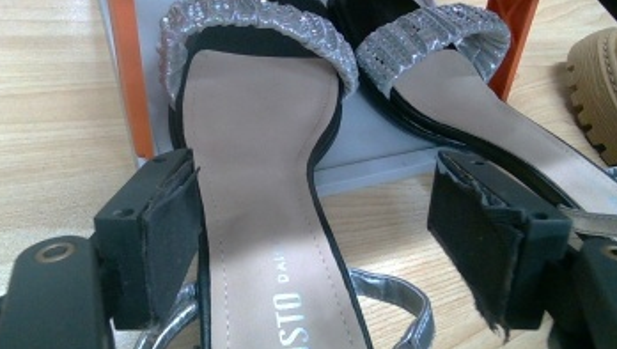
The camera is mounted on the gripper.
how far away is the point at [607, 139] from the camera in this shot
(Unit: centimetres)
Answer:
29.8 centimetres
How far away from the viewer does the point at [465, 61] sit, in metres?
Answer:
0.256 metres
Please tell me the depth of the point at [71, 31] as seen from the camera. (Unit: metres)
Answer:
0.192 metres
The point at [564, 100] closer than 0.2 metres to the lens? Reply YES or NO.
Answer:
NO
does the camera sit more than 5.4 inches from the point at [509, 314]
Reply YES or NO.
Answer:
NO
